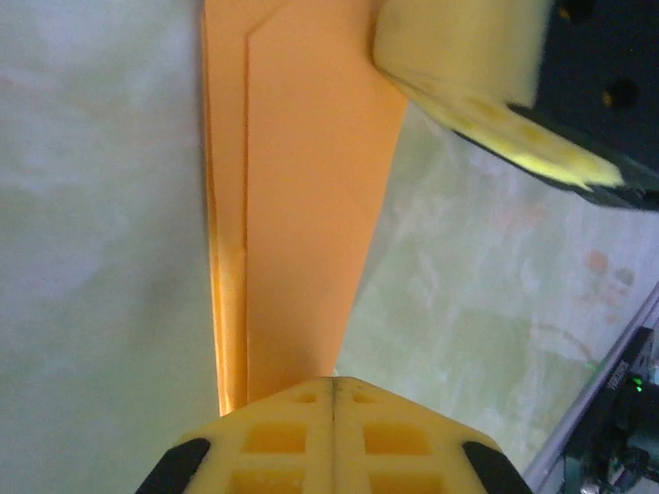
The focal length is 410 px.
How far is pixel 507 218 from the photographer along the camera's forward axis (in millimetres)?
160

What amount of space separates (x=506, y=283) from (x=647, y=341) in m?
0.307

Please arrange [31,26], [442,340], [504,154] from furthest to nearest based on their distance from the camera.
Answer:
[442,340] → [504,154] → [31,26]

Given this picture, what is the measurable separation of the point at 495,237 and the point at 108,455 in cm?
13.9

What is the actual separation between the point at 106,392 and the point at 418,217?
0.089 meters

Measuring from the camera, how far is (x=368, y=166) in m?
0.101

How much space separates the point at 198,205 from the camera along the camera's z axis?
7.4 cm

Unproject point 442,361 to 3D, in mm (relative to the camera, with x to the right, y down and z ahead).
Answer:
(39, 40, 141)

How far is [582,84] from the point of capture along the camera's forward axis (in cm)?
7.1

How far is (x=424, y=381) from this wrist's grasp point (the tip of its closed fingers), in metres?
0.052

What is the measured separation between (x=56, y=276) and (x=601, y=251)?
29.5 centimetres

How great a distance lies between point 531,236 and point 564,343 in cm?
9.3

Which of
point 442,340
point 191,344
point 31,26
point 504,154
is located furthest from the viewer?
point 442,340

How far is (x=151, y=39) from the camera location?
65 millimetres

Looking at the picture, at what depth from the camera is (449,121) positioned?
0.361ft

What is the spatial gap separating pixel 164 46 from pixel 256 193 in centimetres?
3.0

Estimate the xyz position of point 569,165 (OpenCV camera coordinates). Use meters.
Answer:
(0.055, -0.019, 0.092)

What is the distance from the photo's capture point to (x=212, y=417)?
0.268 ft

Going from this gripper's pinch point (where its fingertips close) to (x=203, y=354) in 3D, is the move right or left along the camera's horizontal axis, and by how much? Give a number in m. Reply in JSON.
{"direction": "left", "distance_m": 0.026}

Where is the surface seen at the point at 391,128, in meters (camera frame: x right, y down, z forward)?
(0.016, -0.031, 0.104)

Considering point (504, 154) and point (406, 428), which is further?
point (504, 154)

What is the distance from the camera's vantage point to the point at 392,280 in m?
0.116

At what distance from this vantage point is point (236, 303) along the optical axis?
8.1cm

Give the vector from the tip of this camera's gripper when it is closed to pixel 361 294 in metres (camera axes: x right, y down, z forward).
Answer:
(0.008, -0.017, 0.012)

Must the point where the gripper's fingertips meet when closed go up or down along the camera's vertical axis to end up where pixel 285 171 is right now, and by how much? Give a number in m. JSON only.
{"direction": "up", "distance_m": 0.045}

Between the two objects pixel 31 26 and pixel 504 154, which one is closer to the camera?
pixel 31 26
